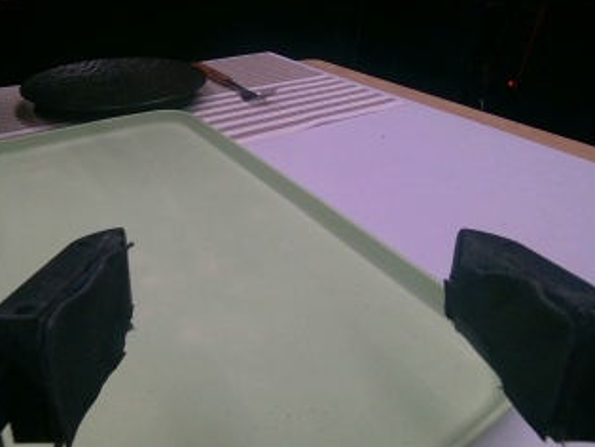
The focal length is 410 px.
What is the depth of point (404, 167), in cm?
35.2
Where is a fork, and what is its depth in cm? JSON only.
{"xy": [254, 97], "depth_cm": 50.6}
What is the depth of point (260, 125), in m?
0.429
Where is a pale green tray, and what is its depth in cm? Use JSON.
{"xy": [298, 351], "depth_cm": 18.9}
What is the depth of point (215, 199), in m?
0.299
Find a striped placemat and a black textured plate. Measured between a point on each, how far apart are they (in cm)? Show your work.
Striped placemat: pixel (319, 97), depth ≈ 51.1 cm
Black textured plate: pixel (112, 86), depth ≈ 50.4 cm
Offset across the image ≈ 25.4 cm
Depth offset = 51.1 − 50.4 = 0.7 cm
Straight-line distance = √(offset across the image² + depth offset²) = √(25.4² + 0.7²) = 25.4 cm
